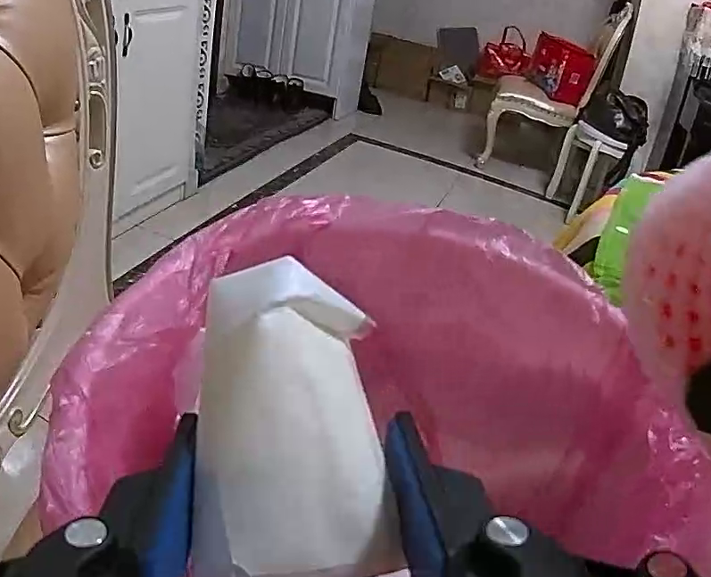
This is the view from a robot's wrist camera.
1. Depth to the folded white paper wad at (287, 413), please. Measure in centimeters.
Looks like 10.3 cm.
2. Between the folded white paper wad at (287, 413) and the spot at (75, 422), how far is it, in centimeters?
Straight line: 6.7 cm.
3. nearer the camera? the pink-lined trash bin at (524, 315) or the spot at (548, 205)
I'd say the pink-lined trash bin at (524, 315).
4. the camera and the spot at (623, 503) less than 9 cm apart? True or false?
False
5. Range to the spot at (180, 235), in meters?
It's roughly 1.757 m from the lens.
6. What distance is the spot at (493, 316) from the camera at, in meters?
It's 0.262 m away.
